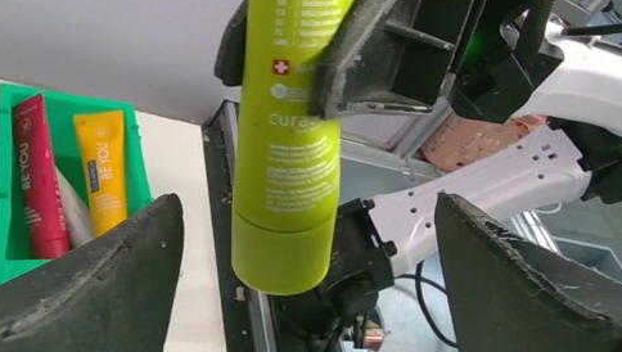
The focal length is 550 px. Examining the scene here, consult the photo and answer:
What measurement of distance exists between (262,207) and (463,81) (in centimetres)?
18.9

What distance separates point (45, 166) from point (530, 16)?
39.7 centimetres

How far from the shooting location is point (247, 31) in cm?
12.1

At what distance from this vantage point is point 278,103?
12.1 centimetres

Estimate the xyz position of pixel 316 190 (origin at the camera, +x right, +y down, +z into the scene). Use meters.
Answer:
(0.001, 0.003, 0.135)

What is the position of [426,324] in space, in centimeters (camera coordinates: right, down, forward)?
(13.8, 17.7, 67.5)

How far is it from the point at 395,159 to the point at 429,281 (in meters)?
0.234

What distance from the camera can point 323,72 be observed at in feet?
0.386

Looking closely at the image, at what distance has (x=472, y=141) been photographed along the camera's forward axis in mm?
865

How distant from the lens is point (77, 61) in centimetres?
65.8

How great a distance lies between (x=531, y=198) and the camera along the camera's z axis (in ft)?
1.608

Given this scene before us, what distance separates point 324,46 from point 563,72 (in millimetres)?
299

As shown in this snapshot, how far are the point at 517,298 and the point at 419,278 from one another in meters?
0.630

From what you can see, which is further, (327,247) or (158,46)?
(158,46)

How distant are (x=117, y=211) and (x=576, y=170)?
401 millimetres

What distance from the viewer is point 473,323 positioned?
0.374ft

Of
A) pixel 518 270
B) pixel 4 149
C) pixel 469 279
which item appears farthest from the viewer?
pixel 4 149

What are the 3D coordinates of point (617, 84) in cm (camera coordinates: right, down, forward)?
(22.3, -6.7, 39.4)

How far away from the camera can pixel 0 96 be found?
0.475 metres

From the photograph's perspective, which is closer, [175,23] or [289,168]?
[289,168]

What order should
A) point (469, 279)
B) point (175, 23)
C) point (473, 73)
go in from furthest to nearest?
point (175, 23) > point (473, 73) > point (469, 279)

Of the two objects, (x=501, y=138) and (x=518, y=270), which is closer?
(x=518, y=270)

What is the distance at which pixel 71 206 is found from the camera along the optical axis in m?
0.490
